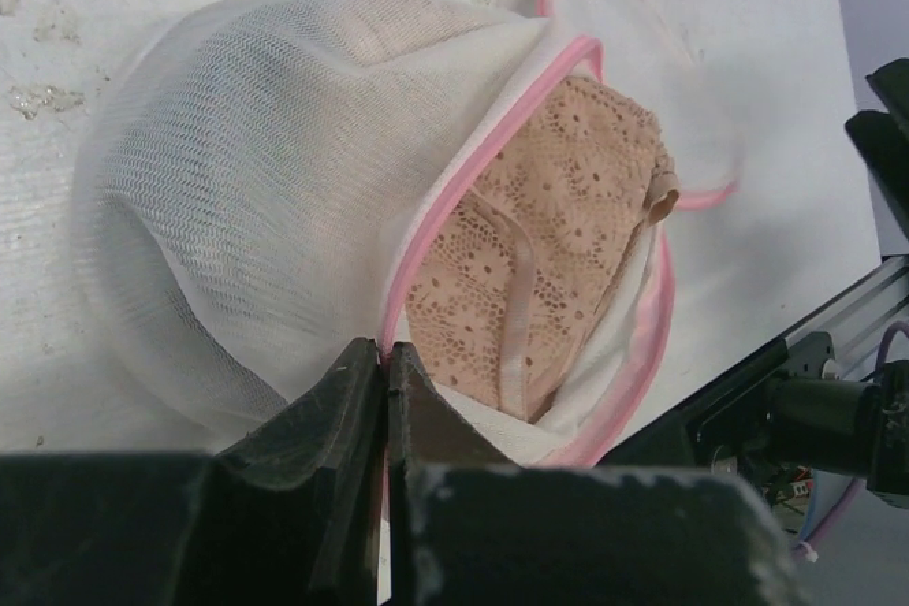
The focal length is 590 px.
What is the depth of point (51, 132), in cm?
19.4
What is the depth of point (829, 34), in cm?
51.0
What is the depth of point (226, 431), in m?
0.218
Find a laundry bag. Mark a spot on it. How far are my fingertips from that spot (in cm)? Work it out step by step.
Where the fingertips would meet: pixel (385, 352), depth ≈ 14.9 cm
Laundry bag: pixel (373, 168), depth ≈ 16.4 cm
Ahead = object depth − fingertip depth = 16.4 − 14.9 = 1.5 cm
Right of the fingertips ≈ -0.4 cm
Down from the fingertips ≈ -4.9 cm
Distance = √(ahead² + right² + down²) = √(1.5² + (-0.4)² + (-4.9)²) = 5.1 cm
